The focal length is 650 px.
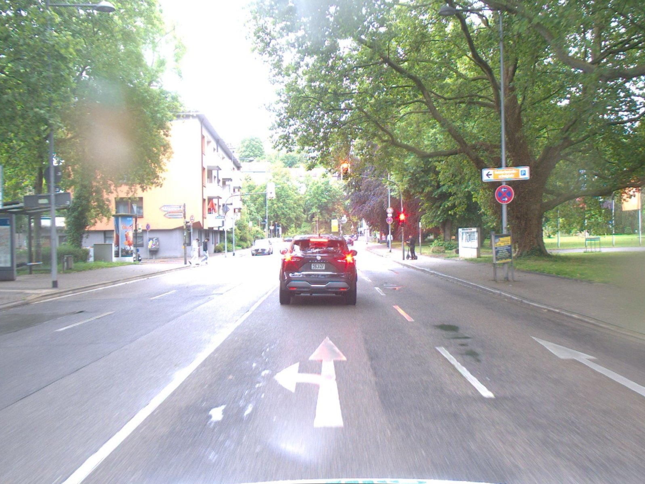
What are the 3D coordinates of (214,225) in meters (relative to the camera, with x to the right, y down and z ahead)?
(-10.23, -1.47, 62.15)

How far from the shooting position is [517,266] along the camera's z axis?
2765 centimetres

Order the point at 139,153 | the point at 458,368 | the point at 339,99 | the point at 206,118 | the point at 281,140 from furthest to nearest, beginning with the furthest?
1. the point at 206,118
2. the point at 339,99
3. the point at 281,140
4. the point at 139,153
5. the point at 458,368

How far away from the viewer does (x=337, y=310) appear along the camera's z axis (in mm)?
14357

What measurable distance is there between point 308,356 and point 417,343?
1.85m

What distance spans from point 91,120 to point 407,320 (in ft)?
69.1

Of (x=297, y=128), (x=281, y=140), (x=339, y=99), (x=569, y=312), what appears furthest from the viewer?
(x=297, y=128)

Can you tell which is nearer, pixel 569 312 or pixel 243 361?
pixel 243 361

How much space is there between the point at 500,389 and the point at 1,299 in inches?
606

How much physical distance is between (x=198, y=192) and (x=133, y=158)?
85.8 feet

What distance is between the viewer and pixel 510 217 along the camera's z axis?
32.1 m

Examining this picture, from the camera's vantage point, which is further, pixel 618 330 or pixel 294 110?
pixel 294 110

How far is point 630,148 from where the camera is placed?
30.1m

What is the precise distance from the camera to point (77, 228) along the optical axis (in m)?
39.6

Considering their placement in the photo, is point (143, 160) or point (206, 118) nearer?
point (143, 160)

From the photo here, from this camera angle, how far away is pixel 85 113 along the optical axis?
2912cm

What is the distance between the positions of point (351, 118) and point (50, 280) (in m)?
18.5

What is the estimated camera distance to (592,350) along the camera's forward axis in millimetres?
8946

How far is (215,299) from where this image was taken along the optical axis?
55.3 feet

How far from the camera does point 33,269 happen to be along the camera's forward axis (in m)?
28.9

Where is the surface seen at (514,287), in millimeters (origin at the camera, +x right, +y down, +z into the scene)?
(5666, 1281, 19090)

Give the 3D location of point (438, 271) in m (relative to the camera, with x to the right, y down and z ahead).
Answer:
(5.21, 1.28, 29.15)

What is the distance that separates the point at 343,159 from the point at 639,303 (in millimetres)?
27425
